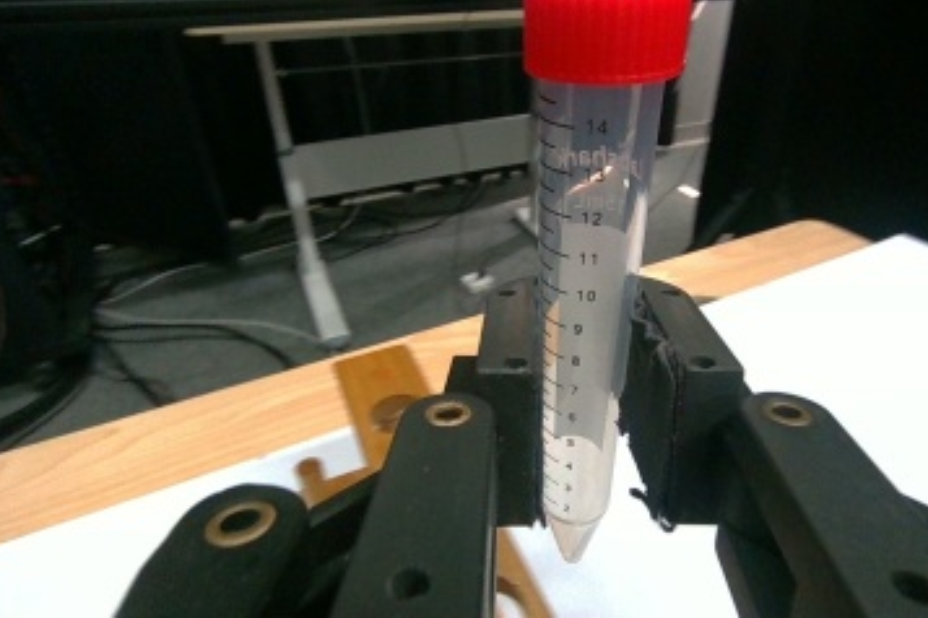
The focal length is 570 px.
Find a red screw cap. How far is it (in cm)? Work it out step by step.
Location: (601, 40)
Edges: (526, 40), (684, 40)
Size in pixels = 684 - 526 = 158 px
Physical size ~ 1.9 cm
Distance from the camera = focal length * physical size / size in pixels = 570 * 1.9 / 158 = 6.9 cm
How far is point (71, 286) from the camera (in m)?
1.422
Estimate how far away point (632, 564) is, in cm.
26.4
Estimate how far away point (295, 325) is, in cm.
148.5
